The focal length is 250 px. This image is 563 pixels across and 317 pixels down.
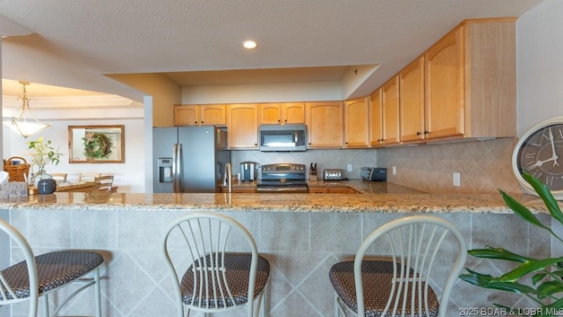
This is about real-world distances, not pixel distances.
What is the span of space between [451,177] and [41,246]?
115 inches

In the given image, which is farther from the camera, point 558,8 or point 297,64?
point 297,64

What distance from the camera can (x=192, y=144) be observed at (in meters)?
3.03

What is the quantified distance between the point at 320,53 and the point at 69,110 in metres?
5.70

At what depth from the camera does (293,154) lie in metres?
3.89

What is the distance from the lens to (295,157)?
12.8 feet

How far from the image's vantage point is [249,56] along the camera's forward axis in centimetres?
207

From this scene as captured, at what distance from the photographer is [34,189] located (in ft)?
6.01

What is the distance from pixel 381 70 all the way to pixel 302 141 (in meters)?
1.49

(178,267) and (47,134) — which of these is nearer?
(178,267)

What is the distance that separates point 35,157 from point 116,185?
3.15 m

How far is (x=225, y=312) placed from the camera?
1438 mm

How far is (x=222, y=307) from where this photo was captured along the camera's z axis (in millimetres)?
1014

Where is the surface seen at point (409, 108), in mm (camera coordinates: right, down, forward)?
(1125, -443, 2199)

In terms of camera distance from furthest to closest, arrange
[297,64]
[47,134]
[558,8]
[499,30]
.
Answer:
1. [47,134]
2. [297,64]
3. [499,30]
4. [558,8]

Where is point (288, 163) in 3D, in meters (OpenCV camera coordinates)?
(0.10, 0.08, 3.82)

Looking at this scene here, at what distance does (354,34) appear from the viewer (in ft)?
5.57

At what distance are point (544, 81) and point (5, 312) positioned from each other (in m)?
3.39

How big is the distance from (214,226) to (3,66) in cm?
258

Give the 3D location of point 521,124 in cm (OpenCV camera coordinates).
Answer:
(140, -20, 146)

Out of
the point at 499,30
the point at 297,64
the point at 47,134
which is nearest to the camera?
the point at 499,30

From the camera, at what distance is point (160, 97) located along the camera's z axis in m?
3.33
